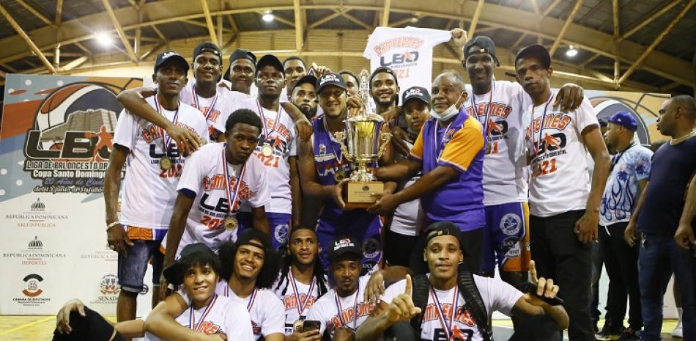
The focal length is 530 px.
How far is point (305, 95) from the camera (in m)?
4.20
